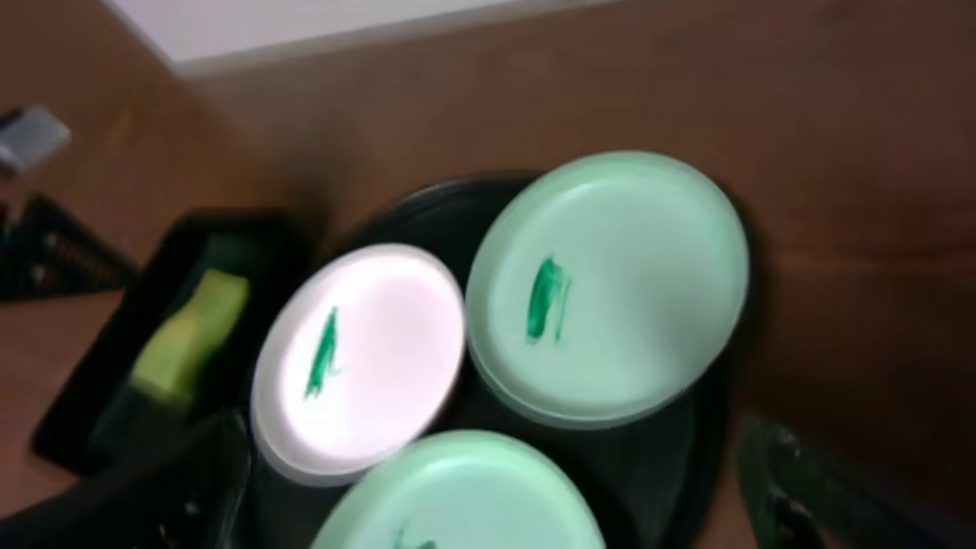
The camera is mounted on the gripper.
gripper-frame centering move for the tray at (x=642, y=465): right by 8.9 centimeters and down by 14.3 centimeters
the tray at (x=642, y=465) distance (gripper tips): 21.6 centimeters
